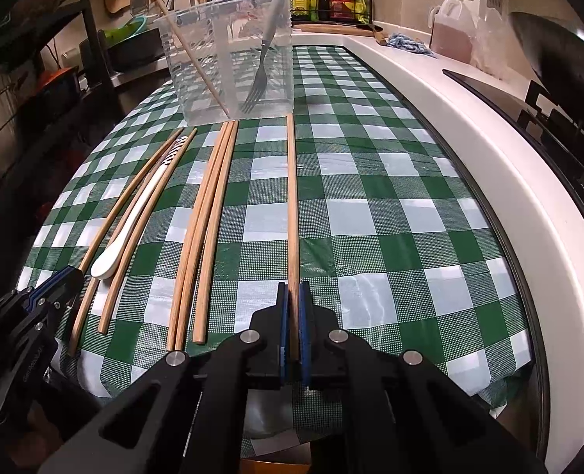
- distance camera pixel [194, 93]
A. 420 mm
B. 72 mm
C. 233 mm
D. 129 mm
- C
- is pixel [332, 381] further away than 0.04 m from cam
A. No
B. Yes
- B
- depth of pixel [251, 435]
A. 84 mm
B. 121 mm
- A
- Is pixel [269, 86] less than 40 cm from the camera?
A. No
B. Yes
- B
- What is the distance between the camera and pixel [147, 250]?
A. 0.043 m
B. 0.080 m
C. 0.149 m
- C
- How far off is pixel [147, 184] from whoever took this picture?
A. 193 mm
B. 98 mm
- A
